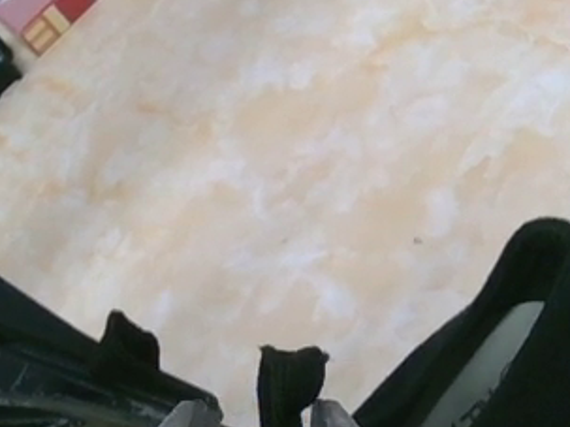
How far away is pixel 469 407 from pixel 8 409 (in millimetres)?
122

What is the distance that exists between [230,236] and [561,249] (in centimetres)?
19.4

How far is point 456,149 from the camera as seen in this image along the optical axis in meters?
0.353

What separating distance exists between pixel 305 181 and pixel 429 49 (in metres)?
0.087

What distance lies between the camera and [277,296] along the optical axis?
13.79 inches

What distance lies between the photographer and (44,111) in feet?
1.748

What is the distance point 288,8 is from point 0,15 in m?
0.244

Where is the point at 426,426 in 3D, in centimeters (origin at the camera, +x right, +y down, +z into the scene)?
(4.1, 6.2, 23.4)

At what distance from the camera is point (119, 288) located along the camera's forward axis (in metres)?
0.401

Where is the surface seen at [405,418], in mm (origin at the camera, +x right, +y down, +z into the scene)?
(36, 61, 236)

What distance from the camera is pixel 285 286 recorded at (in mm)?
352

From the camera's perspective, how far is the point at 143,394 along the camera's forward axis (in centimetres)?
19.7

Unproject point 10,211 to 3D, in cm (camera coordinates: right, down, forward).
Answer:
(-16.3, 0.0, 48.5)

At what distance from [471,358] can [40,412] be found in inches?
4.86

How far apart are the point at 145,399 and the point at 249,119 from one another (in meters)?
0.251

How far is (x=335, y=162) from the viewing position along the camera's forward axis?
15.03 inches

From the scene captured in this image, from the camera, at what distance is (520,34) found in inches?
14.80

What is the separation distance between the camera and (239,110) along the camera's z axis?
43.9 cm

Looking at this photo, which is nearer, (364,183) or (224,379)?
(224,379)
